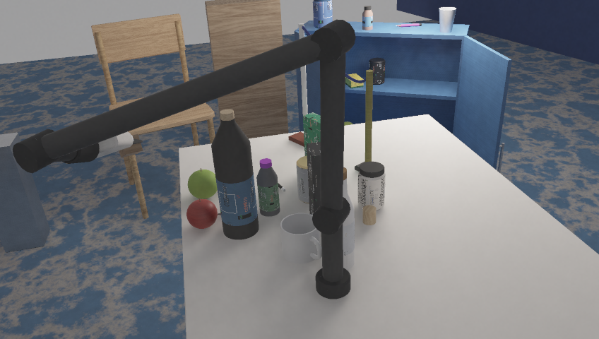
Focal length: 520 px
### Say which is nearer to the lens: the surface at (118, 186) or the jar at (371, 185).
jar at (371, 185)

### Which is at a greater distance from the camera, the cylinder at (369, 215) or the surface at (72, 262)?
surface at (72, 262)

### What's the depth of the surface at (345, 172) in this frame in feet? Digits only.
3.4

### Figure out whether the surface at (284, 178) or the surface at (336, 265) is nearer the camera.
surface at (336, 265)

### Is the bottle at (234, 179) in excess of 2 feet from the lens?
yes

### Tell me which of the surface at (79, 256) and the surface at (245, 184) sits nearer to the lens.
surface at (245, 184)

